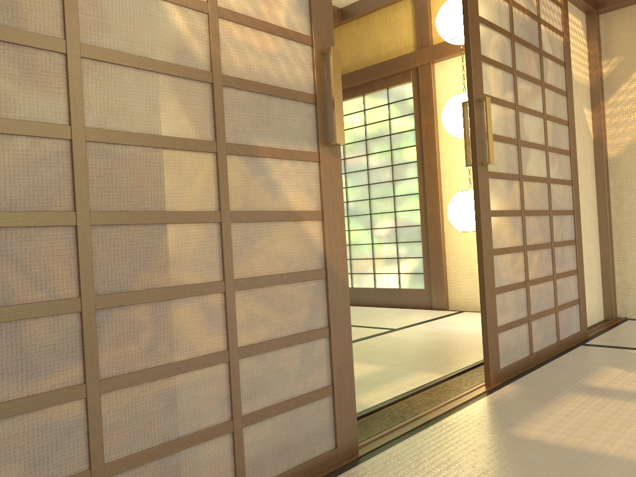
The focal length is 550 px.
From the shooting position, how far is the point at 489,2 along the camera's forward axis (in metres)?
2.64

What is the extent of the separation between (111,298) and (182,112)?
48 cm

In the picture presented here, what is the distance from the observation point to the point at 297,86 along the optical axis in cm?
166

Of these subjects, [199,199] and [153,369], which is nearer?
[153,369]

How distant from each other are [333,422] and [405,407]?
0.62 metres

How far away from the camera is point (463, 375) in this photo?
2688 mm

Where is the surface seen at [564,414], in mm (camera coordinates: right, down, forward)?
(904, 644, 2016)

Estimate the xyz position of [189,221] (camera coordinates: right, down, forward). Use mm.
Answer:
(-317, -42, 1355)

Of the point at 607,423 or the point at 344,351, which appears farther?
the point at 607,423

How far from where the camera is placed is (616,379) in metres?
2.43

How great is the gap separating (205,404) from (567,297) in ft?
8.31

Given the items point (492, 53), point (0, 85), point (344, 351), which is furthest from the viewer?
point (492, 53)

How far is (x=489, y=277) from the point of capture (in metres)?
2.49

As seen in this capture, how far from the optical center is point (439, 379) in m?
2.61

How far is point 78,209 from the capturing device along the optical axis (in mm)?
1156

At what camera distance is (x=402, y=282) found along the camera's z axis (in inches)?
210

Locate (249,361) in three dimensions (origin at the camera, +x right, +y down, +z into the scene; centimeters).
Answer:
(-18, 33, 148)

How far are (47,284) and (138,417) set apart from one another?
0.36m

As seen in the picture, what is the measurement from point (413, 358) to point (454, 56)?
293 centimetres

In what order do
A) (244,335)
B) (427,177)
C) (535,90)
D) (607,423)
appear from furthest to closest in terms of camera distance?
1. (427,177)
2. (535,90)
3. (607,423)
4. (244,335)

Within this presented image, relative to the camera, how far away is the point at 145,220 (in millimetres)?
1268

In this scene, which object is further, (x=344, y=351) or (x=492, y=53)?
(x=492, y=53)

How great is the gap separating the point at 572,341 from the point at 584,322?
235 millimetres
